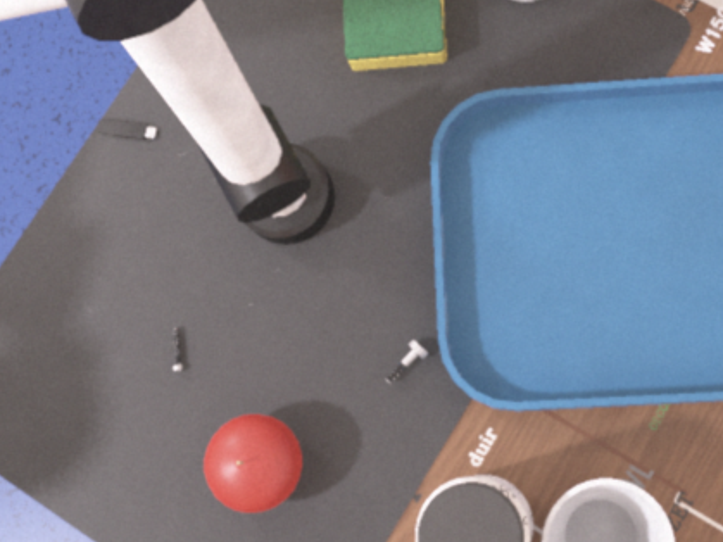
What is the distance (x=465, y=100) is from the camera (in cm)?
81.8

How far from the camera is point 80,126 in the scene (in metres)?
1.552

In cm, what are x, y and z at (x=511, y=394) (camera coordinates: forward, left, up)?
(80.3, -10.5, -8.6)

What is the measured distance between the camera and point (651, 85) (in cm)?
79.8

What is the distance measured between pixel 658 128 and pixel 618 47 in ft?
0.227

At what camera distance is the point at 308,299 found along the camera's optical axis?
2.757 feet

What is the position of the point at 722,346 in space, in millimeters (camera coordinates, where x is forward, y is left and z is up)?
(785, -249, -52)

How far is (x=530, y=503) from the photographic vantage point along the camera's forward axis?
0.794 meters

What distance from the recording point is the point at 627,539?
2.544ft

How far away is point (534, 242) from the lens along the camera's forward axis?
81.7 cm

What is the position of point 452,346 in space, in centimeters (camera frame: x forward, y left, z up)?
(81.5, -6.5, -5.3)

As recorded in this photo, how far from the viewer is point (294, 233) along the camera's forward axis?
2.681 ft

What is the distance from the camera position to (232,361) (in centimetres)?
84.2
